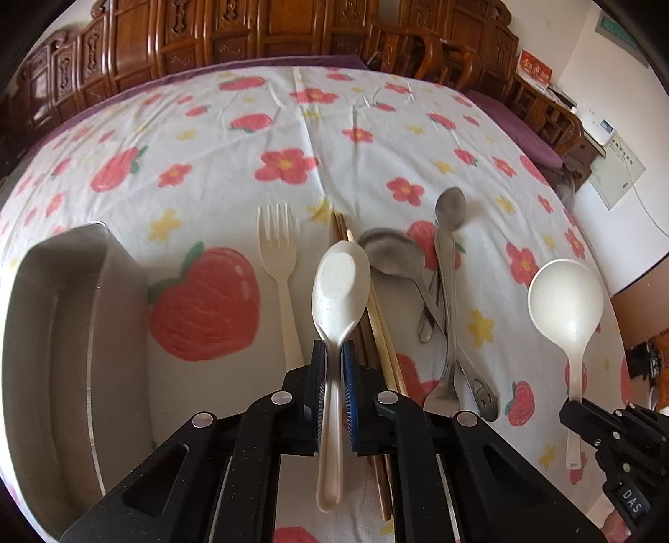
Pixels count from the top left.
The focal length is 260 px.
Quick sanity check: the spot at x=480, y=419 more than 30 mm out from the camera?
[A] No
[B] Yes
[B] Yes

What's the distance from my viewpoint to the spot at x=350, y=229?
[A] 44 mm
[B] 90 mm
[C] 184 mm
[C] 184 mm

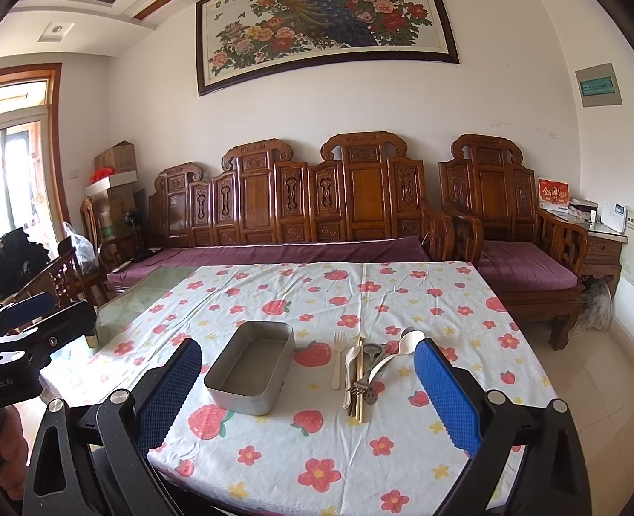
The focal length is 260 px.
Quick sanity check: the spot at x=461, y=291 more than 940 mm out from the camera?
[A] No
[B] Yes
[A] No

What's the distance from my viewpoint to the spot at x=101, y=251?
[A] 975 mm
[B] 667 mm
[C] 1423 mm
[C] 1423 mm

